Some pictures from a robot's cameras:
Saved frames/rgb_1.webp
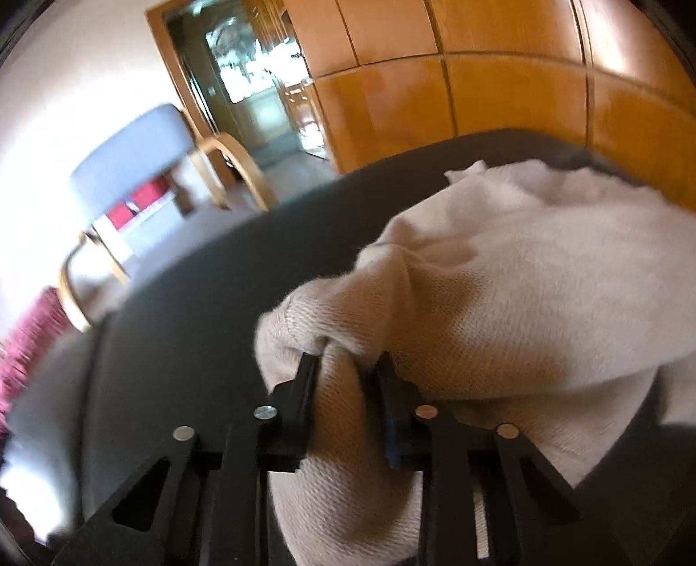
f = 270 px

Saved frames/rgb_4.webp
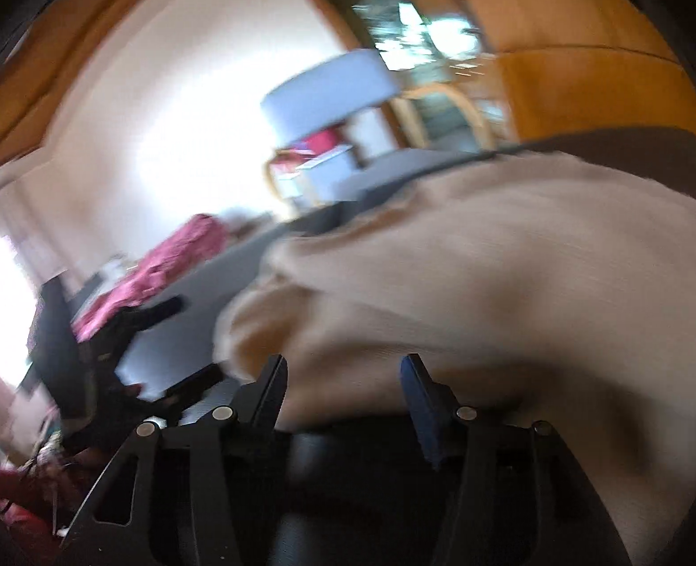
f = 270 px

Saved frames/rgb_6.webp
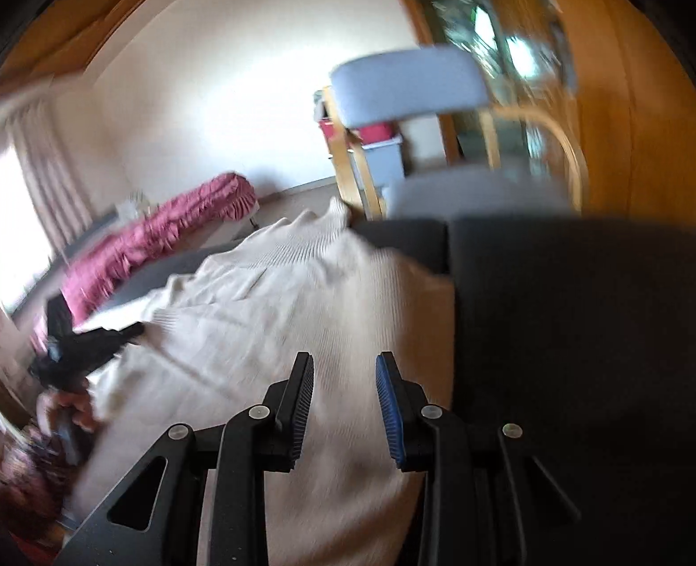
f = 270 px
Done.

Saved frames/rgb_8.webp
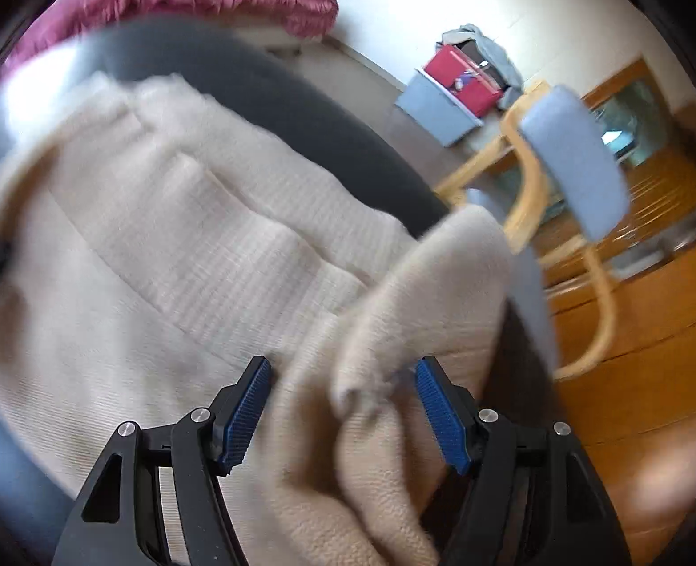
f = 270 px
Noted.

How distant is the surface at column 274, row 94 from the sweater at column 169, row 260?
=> Straight line: 9.7 inches.
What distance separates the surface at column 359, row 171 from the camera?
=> It's 10.2 inches away.
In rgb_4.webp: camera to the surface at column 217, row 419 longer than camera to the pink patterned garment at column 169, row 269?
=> no
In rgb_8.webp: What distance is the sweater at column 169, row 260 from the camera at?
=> 4.6 inches or so.
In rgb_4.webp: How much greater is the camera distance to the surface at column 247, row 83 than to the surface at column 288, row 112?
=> Roughly 44.8 inches farther from the camera.
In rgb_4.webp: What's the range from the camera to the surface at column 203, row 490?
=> Its depth is about 1.6 inches.
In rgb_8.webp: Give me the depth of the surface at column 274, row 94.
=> Around 9.9 inches.
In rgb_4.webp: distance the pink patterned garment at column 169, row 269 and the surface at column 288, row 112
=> Straight line: 48.2 inches.
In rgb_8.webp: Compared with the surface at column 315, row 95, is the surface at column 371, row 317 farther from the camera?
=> no
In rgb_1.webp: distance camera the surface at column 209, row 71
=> Estimated at 80.5 inches.
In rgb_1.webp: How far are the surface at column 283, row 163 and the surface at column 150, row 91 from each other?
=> They're about 60.2 inches apart.
